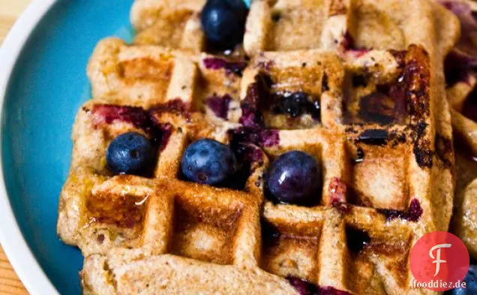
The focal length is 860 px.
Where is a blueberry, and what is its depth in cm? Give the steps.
Position in the image: (294, 179)
Opposite edges: (265, 178), (320, 180)
Size in pixels = sqrt((320 - 265)^2 + (180 - 178)^2) = 55 px
True size: about 1.5 cm
Depth = focal length * true size / size in pixels = 860 * 1.5 / 55 = 23.5 cm
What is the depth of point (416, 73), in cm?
25.8
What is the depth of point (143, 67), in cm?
27.8
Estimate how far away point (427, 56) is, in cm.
26.2
